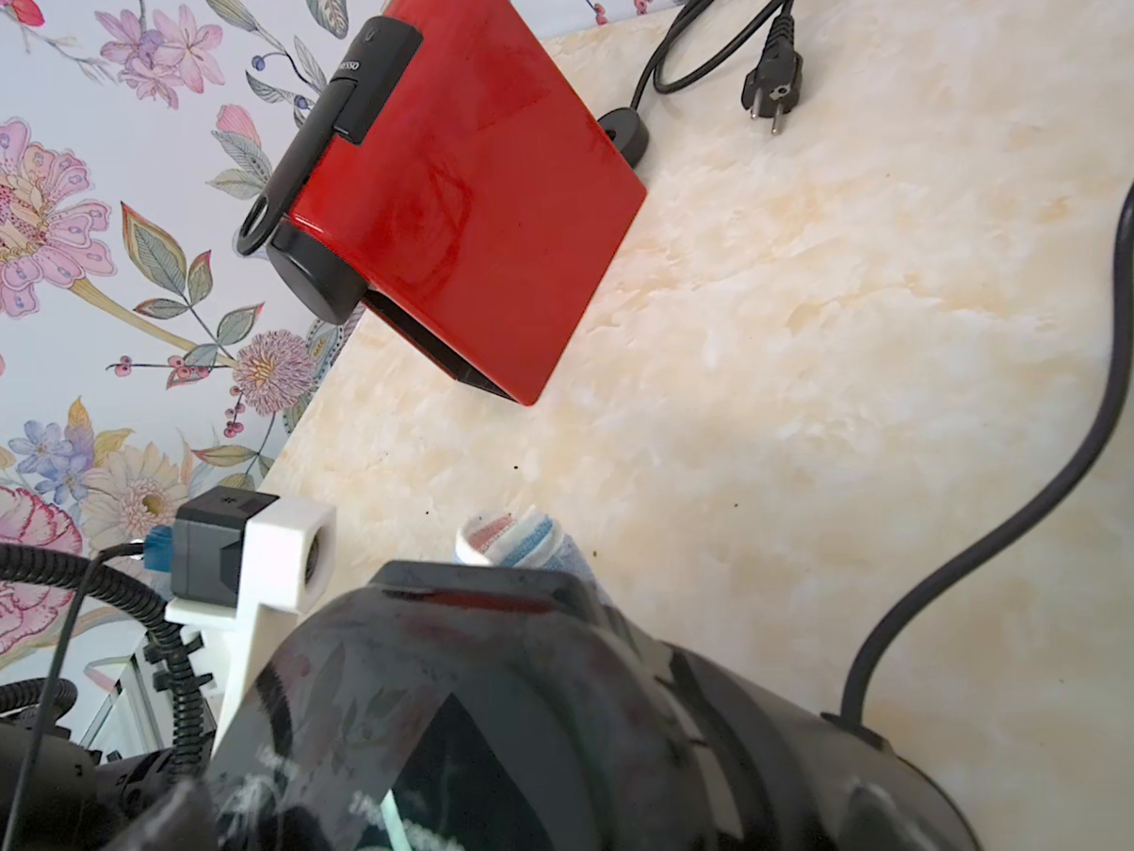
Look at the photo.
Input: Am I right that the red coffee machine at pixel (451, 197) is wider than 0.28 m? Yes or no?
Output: no
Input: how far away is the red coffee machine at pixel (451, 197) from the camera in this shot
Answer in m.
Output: 0.387
